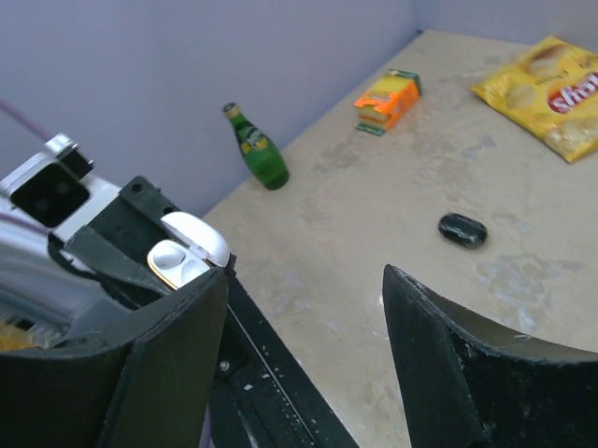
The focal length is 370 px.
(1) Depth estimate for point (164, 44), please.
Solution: Its depth is about 0.618 m.
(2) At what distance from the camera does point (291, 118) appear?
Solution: Roughly 0.824 m.
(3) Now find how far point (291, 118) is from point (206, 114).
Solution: 0.196 m or so.
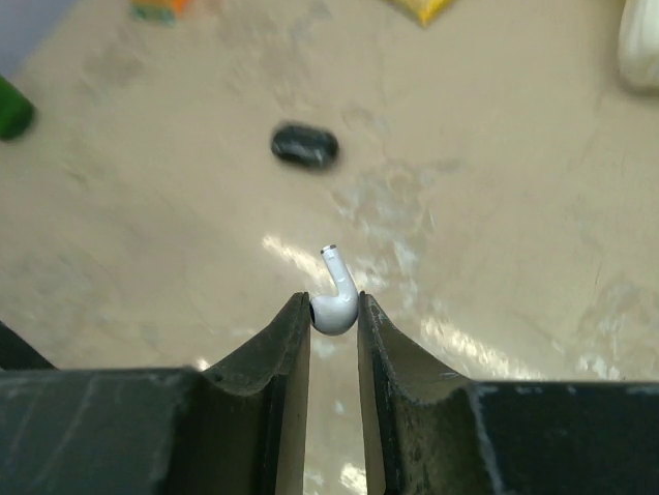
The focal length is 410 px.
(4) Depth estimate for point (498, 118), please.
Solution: Its depth is about 0.361 m.
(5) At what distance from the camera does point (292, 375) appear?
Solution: Roughly 0.078 m.
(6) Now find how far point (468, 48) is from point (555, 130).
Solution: 0.121 m or so.
